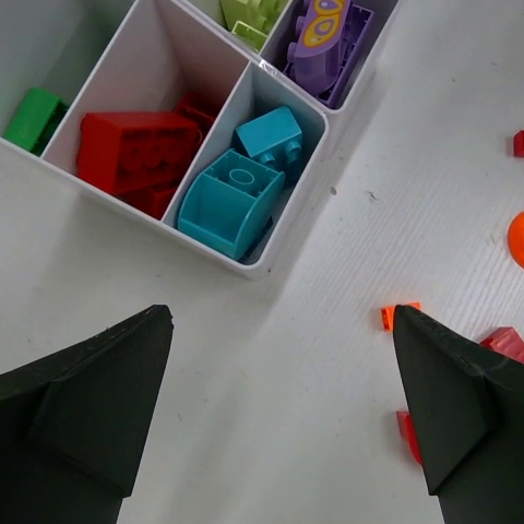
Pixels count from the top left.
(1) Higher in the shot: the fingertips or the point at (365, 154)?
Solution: the point at (365, 154)
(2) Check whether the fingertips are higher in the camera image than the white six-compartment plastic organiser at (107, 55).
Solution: no
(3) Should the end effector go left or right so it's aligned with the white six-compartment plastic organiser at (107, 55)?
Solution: left
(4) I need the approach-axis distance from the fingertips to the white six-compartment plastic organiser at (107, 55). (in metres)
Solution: 0.106
